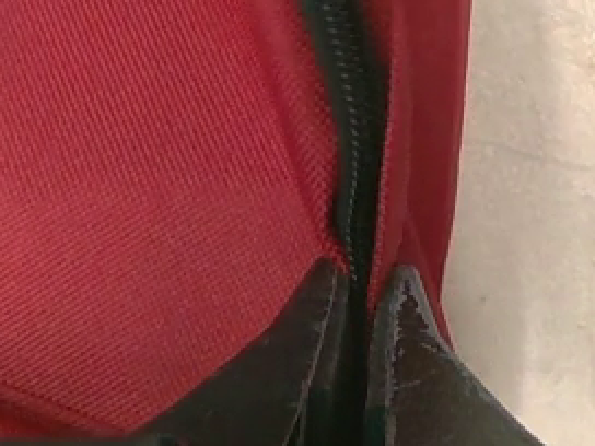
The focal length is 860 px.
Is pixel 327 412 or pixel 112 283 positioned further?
pixel 112 283

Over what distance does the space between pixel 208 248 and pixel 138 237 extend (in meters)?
0.01

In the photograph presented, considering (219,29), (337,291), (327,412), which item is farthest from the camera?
(219,29)

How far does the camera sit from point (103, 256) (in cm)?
15.6

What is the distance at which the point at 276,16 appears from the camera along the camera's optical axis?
0.464ft

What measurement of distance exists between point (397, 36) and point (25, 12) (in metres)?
0.07

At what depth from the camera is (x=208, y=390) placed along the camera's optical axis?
0.306 feet

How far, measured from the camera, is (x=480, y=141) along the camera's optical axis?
22.5 centimetres

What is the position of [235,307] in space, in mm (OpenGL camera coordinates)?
(-10, -14, -150)

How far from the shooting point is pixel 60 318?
0.521ft

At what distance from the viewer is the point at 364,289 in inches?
5.19

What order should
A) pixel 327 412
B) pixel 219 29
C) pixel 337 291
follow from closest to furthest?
pixel 327 412 < pixel 337 291 < pixel 219 29

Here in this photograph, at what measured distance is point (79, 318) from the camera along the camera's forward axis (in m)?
0.16

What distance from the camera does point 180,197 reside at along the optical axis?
15.1cm

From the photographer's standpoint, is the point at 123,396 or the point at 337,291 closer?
the point at 337,291

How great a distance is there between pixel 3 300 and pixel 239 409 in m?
0.09

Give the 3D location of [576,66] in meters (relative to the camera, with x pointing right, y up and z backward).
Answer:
(0.073, 0.041, -0.214)

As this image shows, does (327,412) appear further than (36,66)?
No

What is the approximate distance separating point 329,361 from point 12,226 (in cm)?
8.3

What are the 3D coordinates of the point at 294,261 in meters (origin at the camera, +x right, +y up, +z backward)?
(0.000, -0.006, -0.146)

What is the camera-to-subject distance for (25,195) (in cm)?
16.1

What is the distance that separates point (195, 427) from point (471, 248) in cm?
15.8

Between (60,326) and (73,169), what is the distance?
1.09 inches
